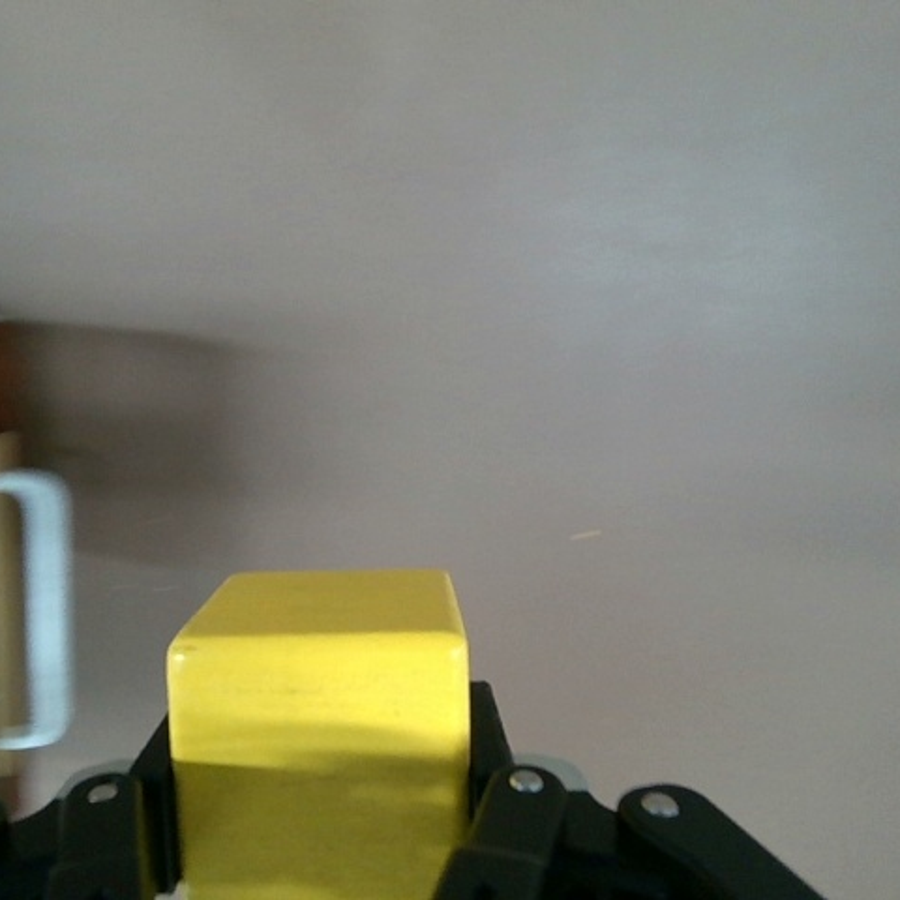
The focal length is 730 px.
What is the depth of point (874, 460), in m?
0.51
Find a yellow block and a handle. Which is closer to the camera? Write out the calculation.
Yellow block: at (317, 683), depth ≈ 13.5 cm
Handle: at (44, 495), depth ≈ 49.3 cm
Comparison: 13.5 < 49.3
Closer to the camera: yellow block
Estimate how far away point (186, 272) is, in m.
0.51
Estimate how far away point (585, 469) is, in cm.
52.2
